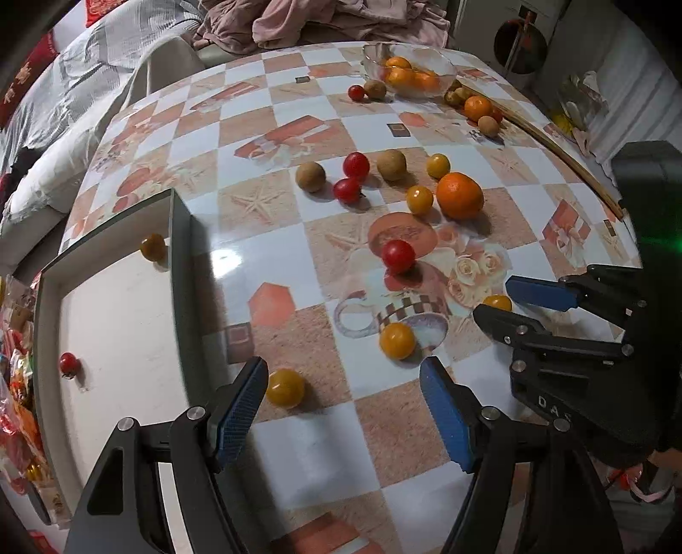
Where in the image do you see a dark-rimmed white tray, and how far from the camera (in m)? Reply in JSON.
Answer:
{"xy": [179, 255], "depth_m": 0.152}

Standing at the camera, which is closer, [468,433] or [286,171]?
[468,433]

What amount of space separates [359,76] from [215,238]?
0.30 m

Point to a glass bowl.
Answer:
(443,68)

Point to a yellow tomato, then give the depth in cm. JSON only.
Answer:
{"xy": [152, 247], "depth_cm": 16.3}

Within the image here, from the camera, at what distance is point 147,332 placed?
0.15 meters

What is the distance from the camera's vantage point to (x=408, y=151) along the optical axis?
0.717 ft

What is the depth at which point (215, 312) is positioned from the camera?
0.537ft

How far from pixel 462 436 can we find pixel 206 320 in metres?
0.16

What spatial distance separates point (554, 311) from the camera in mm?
166

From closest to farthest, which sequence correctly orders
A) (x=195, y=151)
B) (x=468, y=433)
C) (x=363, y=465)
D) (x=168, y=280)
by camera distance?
(x=468, y=433), (x=363, y=465), (x=168, y=280), (x=195, y=151)

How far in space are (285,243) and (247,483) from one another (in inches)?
6.57

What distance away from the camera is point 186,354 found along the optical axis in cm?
12.8

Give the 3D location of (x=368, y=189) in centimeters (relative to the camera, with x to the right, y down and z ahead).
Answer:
(2.0, -8.2, 20.0)

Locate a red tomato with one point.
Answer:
[69, 364]

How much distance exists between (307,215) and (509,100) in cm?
41.1

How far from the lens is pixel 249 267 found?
175mm

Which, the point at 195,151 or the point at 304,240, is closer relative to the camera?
the point at 304,240

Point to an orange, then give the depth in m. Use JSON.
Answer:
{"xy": [459, 195], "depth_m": 0.166}

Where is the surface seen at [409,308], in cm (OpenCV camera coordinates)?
(4.2, 1.1, 16.7)

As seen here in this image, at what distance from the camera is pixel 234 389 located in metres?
0.09

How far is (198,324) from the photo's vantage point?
0.525 feet
